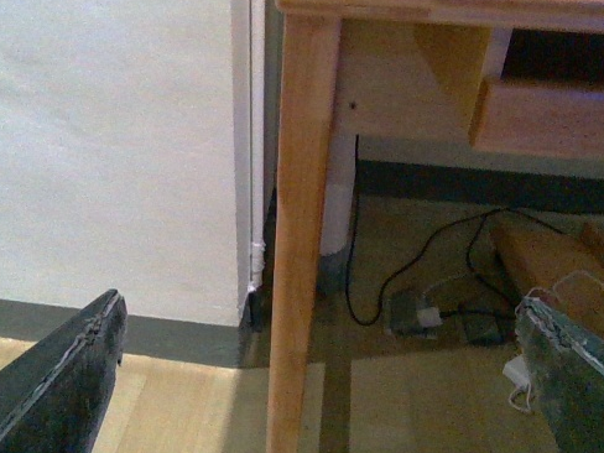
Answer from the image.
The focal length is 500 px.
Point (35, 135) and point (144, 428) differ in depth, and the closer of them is point (35, 135).
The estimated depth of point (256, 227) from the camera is 90 centimeters.
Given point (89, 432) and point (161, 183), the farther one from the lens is point (161, 183).
